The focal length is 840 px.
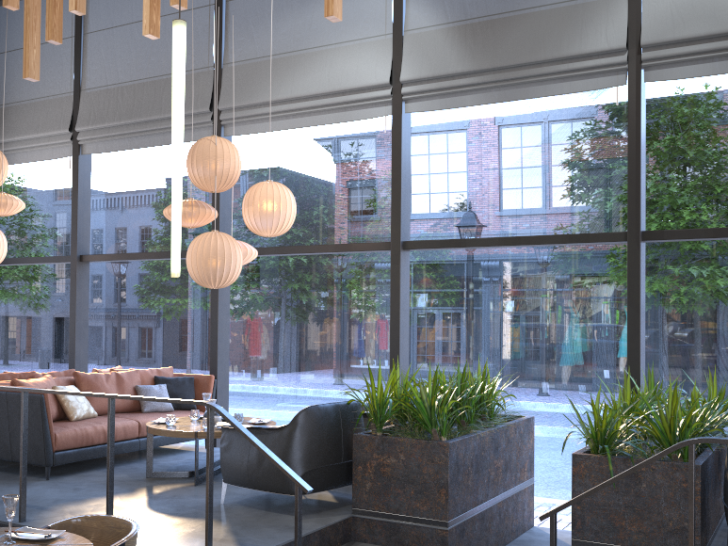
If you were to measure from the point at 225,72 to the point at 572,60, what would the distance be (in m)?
3.57

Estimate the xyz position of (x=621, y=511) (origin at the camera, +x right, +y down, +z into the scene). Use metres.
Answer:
(1.47, 1.36, 4.78)

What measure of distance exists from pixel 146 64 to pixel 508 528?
20.3 feet

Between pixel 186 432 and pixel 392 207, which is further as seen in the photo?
pixel 392 207

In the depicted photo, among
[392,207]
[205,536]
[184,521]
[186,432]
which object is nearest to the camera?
[205,536]

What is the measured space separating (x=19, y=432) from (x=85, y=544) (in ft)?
10.1

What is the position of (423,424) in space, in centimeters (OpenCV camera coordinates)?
(39, 99, 546)

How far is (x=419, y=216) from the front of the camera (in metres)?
7.71

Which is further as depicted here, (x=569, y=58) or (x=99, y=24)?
(x=99, y=24)

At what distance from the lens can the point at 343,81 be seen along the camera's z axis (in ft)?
25.9

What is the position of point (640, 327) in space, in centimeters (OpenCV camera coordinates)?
(215, 42, 656)

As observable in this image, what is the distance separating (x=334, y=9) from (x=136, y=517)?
3.42 m

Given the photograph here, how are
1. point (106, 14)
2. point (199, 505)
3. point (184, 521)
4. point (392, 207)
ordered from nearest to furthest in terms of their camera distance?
point (184, 521) < point (199, 505) < point (392, 207) < point (106, 14)

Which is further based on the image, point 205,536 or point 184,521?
point 184,521

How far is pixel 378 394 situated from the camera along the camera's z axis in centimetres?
573

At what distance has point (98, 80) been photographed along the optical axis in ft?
31.2

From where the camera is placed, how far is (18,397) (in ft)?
21.7

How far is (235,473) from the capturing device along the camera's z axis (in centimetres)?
566

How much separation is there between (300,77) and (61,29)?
8.88ft

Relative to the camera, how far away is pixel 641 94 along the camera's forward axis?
263 inches

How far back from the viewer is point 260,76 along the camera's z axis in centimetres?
841

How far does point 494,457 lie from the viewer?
6.04 m

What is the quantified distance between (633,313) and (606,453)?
1950mm
